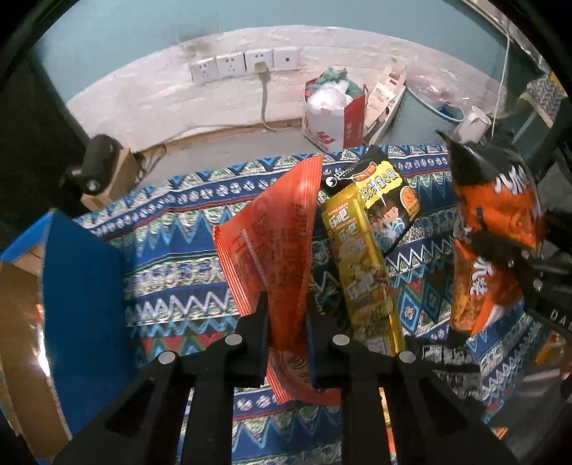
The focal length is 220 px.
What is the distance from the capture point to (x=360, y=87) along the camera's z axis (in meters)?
0.495

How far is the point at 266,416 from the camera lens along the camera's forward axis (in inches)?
5.78

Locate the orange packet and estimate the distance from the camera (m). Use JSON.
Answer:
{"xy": [275, 243], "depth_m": 0.103}

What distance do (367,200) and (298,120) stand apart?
68.9 cm

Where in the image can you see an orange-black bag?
(493, 222)

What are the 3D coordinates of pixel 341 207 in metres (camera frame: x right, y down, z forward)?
(0.052, -0.031, 0.192)

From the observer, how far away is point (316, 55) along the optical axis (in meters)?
0.491

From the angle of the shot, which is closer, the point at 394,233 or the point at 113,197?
the point at 394,233

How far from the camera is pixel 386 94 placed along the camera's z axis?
548 mm

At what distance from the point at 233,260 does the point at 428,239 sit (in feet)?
0.729

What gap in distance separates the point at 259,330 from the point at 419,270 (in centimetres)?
20.6

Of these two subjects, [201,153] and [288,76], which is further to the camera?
[201,153]

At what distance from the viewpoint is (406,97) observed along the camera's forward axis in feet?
1.686

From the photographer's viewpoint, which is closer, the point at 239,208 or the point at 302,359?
the point at 302,359

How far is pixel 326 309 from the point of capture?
19.3cm

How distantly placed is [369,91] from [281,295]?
0.795m

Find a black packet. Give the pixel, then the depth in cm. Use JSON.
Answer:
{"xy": [389, 200], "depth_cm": 18.9}

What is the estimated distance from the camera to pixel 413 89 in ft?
1.534

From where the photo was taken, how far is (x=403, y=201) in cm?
18.9

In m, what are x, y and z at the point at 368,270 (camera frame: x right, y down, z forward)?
(0.068, 0.023, 0.167)

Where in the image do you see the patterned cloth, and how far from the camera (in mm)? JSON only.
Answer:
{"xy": [171, 250], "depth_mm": 189}
